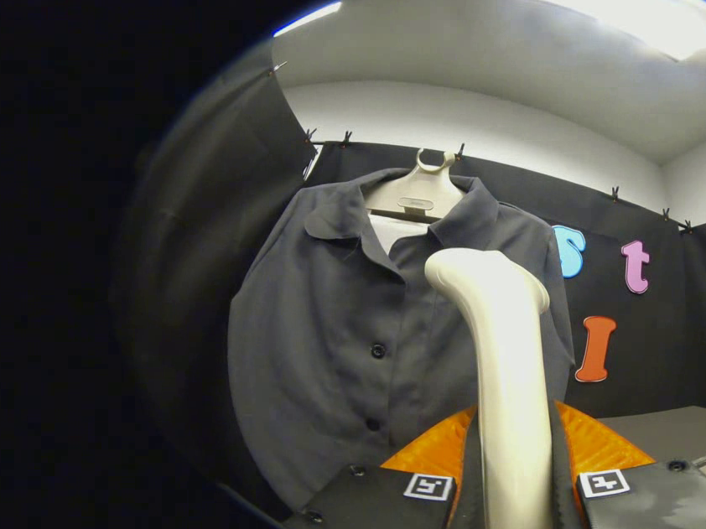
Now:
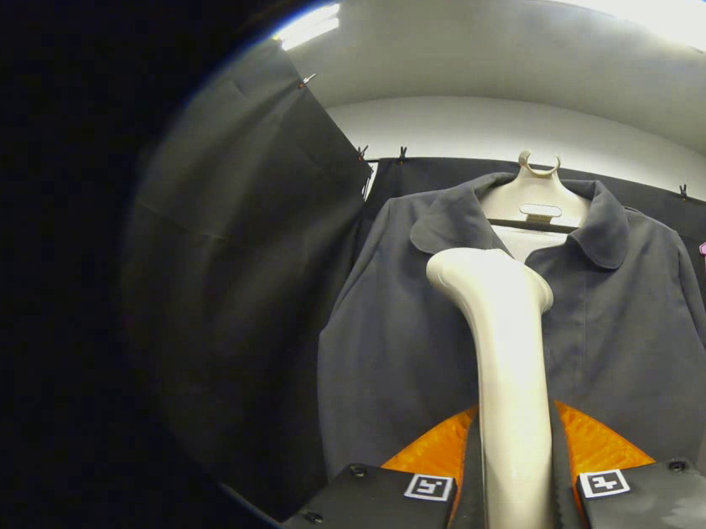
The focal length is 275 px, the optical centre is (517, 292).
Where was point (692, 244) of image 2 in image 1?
[613, 244]
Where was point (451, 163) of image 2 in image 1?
[390, 149]
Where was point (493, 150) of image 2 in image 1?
[436, 139]
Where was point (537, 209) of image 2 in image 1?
[412, 202]
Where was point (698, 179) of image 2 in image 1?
[639, 184]
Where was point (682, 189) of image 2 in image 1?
[614, 191]
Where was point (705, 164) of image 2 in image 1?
[651, 170]
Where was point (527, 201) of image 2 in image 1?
[407, 195]
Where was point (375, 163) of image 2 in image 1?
[320, 145]
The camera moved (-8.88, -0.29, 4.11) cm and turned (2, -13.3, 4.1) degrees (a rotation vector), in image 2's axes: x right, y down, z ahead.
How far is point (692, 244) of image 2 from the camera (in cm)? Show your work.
Same point in image 1: (613, 244)
Lens distortion: too large to triangulate
Depth by eye ≈ 103.8 cm
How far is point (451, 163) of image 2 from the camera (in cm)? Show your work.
Same point in image 1: (390, 149)
Lens distortion: too large to triangulate
Depth by eye ≈ 107.7 cm
